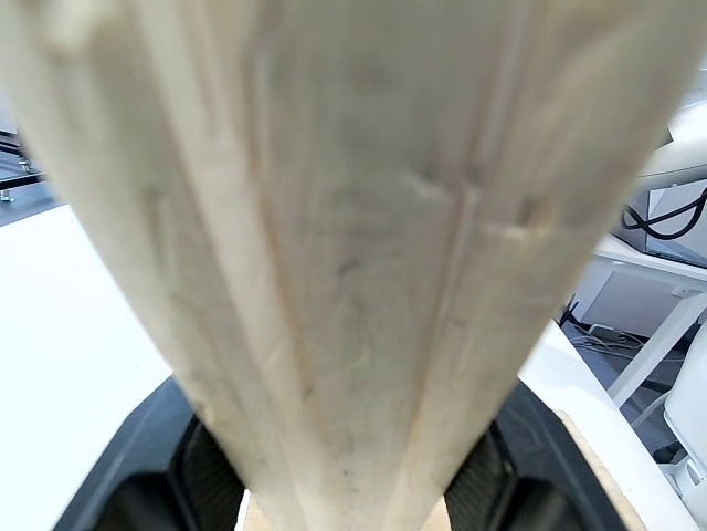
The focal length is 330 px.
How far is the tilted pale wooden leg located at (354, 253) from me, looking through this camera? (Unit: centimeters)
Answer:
4 cm.
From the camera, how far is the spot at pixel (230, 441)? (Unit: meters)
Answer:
0.06 m.
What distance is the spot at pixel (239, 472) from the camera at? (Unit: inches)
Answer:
3 in.
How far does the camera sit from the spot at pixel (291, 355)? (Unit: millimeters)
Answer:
50 mm.
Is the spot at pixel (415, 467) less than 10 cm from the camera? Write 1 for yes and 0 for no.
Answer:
1
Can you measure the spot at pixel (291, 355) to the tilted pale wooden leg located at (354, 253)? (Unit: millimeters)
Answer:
19 mm.
